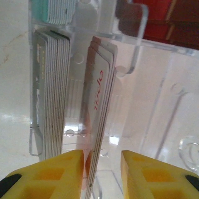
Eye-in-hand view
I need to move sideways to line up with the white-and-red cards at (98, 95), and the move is 0.2 cm to the left.
